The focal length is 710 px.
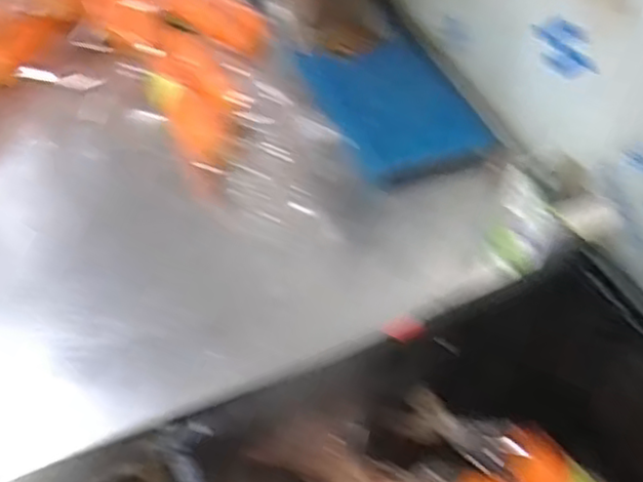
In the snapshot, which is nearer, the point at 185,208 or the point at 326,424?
the point at 326,424

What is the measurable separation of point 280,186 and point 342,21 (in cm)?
27.3

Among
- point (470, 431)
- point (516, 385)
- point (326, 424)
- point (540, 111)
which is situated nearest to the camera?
point (326, 424)

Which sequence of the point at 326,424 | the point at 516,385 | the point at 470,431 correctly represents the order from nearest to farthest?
the point at 326,424 < the point at 470,431 < the point at 516,385

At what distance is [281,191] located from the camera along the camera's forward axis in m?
0.73

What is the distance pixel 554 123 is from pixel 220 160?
345 millimetres

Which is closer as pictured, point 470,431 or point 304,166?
point 470,431

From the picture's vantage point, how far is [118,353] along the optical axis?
2.094ft

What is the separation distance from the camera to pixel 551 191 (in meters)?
0.62

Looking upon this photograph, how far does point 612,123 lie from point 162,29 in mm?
519

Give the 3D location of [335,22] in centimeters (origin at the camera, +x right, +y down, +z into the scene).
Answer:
(1.8, -27.3, 88.6)

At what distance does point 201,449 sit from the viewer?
513 mm

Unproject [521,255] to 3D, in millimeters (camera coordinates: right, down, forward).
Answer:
(184, 14, 648)

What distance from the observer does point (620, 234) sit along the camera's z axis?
2.184 feet

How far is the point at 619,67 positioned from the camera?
62.0cm

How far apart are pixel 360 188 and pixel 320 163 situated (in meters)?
0.05

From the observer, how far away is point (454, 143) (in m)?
0.77

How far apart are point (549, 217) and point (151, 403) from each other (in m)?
0.38

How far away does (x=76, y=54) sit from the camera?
2.660 ft

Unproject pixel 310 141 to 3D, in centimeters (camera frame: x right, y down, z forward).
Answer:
(-1.2, -10.4, 73.8)

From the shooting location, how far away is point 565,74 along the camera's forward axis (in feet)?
2.24

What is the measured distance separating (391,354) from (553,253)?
179 millimetres

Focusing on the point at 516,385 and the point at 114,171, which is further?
the point at 516,385
